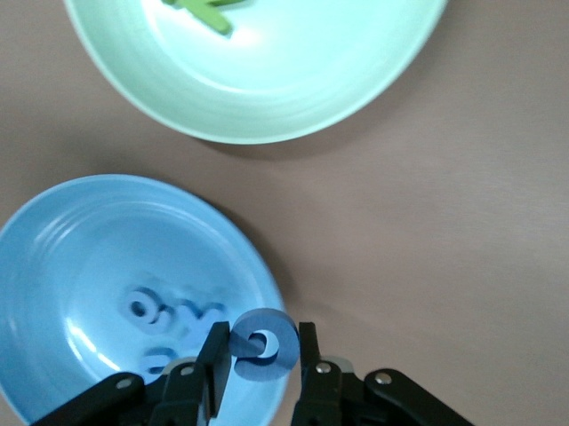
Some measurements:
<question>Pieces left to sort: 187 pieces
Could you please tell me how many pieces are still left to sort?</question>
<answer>187 pieces</answer>
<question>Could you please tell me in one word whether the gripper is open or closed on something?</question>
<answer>Closed</answer>
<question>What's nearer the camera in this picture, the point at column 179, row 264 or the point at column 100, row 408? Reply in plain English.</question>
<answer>The point at column 100, row 408 is in front.</answer>
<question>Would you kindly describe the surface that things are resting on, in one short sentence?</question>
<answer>Things are resting on a plain, brownish-grey surface.</answer>
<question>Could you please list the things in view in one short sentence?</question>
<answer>There is a blue dish with blue character-shaped pieces in it, a pale green dish with a green piece in it, and a black gripper holding a blue piece.</answer>
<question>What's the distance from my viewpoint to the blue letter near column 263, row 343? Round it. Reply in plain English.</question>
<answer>Looks like 6 inches.</answer>
